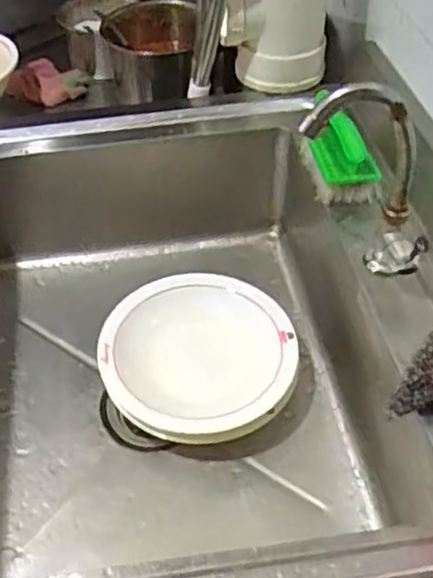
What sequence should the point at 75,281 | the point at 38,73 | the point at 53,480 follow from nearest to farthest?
the point at 53,480
the point at 75,281
the point at 38,73

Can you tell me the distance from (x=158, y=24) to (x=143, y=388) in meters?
0.59

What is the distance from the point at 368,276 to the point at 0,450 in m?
0.42

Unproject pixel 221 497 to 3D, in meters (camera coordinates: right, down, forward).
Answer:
(0.004, 0.204, 0.725)

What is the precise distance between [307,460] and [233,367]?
0.12 metres

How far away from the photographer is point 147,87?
1032mm

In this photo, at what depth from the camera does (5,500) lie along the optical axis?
71.9 cm

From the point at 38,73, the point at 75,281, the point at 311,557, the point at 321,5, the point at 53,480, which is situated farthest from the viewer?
the point at 38,73

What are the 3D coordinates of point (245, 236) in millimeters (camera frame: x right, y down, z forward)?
(39, -71, 962)

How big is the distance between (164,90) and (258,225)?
0.26 meters

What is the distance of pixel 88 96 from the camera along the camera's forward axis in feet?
3.53

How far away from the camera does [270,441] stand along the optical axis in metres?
0.79

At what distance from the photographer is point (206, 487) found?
0.73 meters

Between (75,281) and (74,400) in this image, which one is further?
(75,281)

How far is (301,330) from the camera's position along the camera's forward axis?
876mm

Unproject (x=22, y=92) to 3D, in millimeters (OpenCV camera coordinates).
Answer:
(-301, -304, 1066)

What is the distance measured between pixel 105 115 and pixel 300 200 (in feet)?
0.90

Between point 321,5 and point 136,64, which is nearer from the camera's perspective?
point 321,5

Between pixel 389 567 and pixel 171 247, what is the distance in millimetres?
542

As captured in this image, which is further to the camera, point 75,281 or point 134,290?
point 75,281

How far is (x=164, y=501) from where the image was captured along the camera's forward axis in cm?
72.1

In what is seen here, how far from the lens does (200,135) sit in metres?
0.86

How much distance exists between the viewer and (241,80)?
90.5cm
